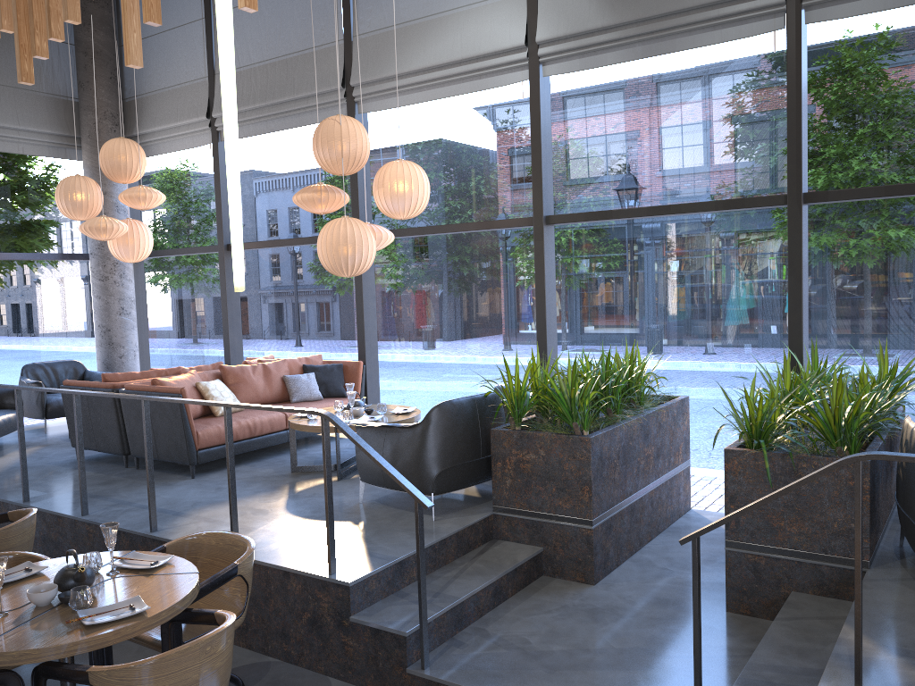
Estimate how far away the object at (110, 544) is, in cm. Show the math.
Endpoints: (109, 522), (109, 575)
Actual size ~ 24.4 cm
Apparent size = 575 - 522 = 53 px
Focal length ~ 790 px
Depth = focal length * actual size / apparent size = 790 * 24.4 / 53 = 363.7 cm
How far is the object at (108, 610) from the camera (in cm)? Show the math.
Endpoints: (79, 619), (145, 603)
Actual size ~ 26.7 cm
Apparent size = sqrt((145 - 79)**2 + (619 - 603)**2) = 68 px
Depth = focal length * actual size / apparent size = 790 * 26.7 / 68 = 310.2 cm
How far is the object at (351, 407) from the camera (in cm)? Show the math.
Endpoints: (351, 390), (352, 419)
Actual size ~ 22.6 cm
Apparent size = sqrt((352 - 351)**2 + (419 - 390)**2) = 29 px
Depth = focal length * actual size / apparent size = 790 * 22.6 / 29 = 615.7 cm
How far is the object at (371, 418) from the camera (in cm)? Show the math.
Endpoints: (355, 419), (383, 420)
Actual size ~ 22.1 cm
Apparent size = sqrt((383 - 355)**2 + (420 - 419)**2) = 28 px
Depth = focal length * actual size / apparent size = 790 * 22.1 / 28 = 623.5 cm
